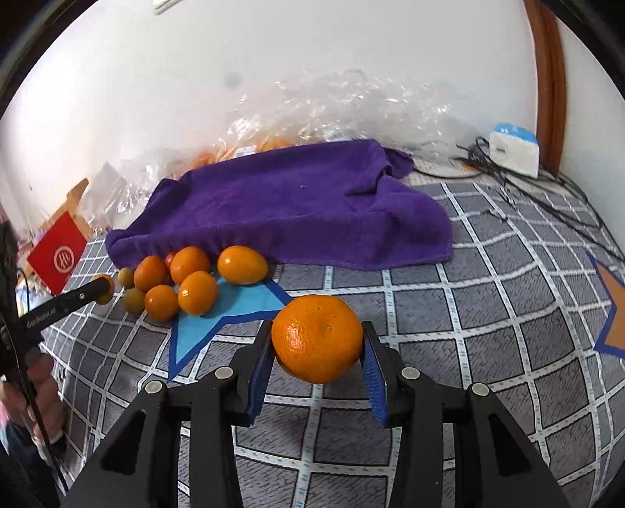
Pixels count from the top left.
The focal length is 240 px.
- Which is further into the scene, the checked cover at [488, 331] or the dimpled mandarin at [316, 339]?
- the checked cover
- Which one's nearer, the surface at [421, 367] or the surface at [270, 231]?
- the surface at [421, 367]
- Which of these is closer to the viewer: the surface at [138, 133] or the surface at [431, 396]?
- the surface at [431, 396]
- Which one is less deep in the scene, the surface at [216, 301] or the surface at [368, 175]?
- the surface at [216, 301]
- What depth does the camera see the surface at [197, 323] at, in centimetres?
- 17.0 cm
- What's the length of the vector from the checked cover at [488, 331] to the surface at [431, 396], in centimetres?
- 8.9 cm
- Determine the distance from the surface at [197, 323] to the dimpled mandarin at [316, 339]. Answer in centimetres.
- 12.2 cm
